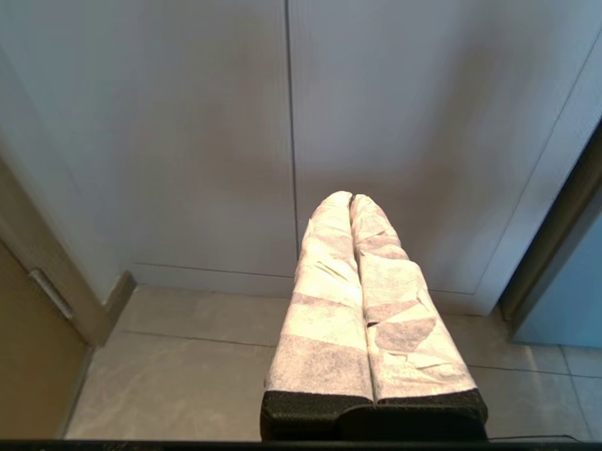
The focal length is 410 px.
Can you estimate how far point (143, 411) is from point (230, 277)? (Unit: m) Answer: 0.382 m
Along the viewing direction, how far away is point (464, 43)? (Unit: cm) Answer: 60.8 cm
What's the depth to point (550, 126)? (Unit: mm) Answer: 687 mm
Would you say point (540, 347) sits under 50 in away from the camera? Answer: yes
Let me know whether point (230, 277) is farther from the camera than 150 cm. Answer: no
